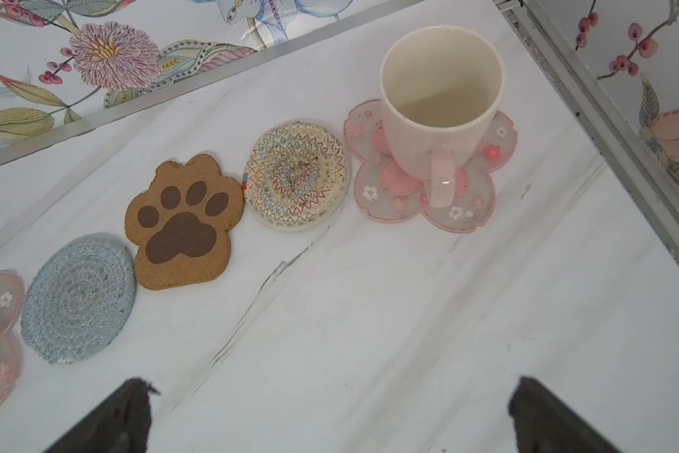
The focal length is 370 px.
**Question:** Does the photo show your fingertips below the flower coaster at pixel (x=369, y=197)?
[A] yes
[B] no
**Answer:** A

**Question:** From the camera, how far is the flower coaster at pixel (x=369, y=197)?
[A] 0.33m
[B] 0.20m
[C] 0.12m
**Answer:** A

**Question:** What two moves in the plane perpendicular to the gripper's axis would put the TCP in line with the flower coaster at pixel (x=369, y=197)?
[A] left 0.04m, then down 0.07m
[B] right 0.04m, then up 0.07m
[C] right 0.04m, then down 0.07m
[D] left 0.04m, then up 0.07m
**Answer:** C

